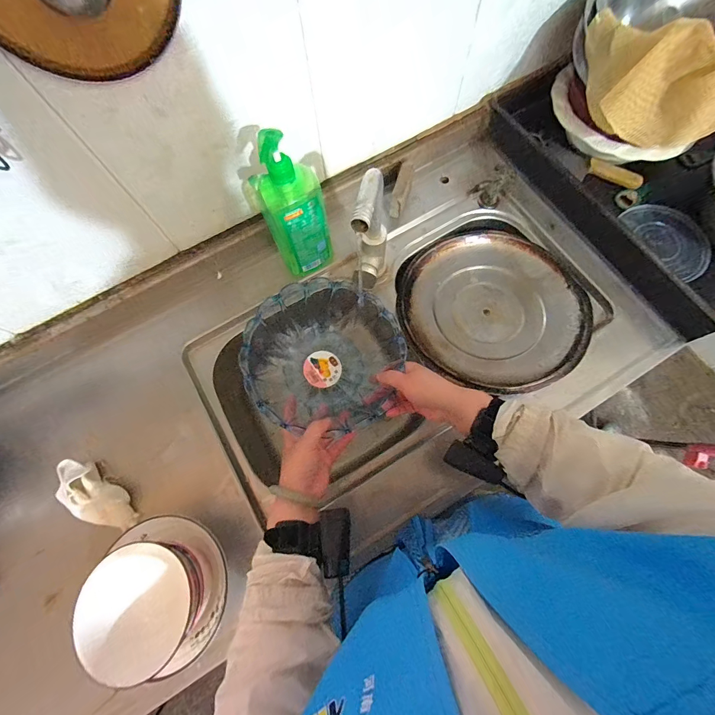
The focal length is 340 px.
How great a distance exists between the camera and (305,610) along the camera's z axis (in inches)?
13.29

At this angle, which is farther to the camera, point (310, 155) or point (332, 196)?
point (332, 196)

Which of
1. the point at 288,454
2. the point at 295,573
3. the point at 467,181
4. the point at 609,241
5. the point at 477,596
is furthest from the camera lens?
the point at 467,181

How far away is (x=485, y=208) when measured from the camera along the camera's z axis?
27.33 inches

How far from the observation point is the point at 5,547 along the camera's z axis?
1.759 feet

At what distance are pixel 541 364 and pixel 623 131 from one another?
1.234 feet

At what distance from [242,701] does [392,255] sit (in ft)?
2.086

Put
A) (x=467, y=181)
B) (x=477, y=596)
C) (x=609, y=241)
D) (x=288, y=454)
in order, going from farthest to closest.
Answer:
(x=467, y=181)
(x=609, y=241)
(x=288, y=454)
(x=477, y=596)

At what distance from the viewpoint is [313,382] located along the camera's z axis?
22.44 inches

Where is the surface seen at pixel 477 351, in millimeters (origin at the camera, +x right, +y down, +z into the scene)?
(217, -10, 619)

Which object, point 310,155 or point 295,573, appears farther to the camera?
point 310,155

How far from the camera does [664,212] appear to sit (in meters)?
0.645

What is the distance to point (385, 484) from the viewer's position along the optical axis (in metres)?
0.549

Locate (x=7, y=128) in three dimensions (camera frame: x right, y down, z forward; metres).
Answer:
(-0.368, -0.240, 0.359)

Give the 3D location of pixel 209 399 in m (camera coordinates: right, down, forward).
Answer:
(-0.260, 0.073, 0.599)

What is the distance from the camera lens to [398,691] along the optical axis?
191 millimetres

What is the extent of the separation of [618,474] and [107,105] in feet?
2.189

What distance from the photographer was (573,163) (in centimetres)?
68.9

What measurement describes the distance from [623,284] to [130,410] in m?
0.894

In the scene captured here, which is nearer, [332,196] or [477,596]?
[477,596]

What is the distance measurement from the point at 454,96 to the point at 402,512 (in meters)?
0.746

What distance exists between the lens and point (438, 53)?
0.565 metres

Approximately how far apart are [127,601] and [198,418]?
25.4 centimetres
